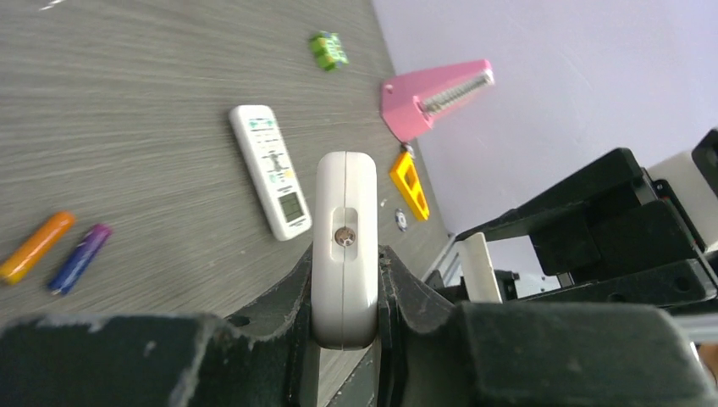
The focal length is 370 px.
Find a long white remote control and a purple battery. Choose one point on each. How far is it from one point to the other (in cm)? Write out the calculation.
Long white remote control: at (252, 119), depth ≈ 34.2 cm
Purple battery: at (88, 248), depth ≈ 20.9 cm
Difference in the image plane ≈ 11.9 cm
Depth difference = 34.2 − 20.9 = 13.3 cm
Straight-line distance = √(difference in the image plane² + depth difference²) = √(11.9² + 13.3²) = 17.8 cm
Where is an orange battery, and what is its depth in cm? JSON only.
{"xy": [33, 249], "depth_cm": 18.7}
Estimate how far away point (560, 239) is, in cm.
27.7
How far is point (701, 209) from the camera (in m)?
0.21
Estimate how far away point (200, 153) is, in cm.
30.6
